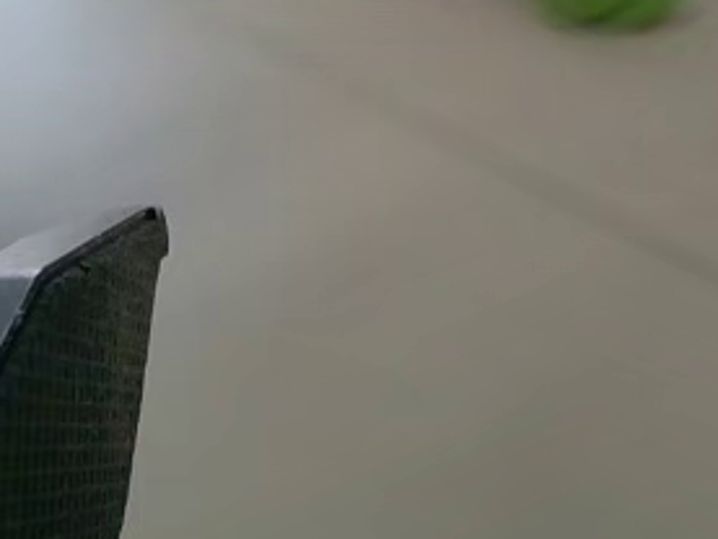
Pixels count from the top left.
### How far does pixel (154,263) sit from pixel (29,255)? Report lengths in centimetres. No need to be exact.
2 centimetres

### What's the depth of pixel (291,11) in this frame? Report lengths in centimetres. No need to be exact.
48 centimetres

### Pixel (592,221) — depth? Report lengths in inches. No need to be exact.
13 inches

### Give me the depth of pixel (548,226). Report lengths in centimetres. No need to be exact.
34 centimetres

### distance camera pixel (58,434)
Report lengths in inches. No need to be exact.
3 inches

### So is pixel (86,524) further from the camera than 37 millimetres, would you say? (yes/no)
Yes

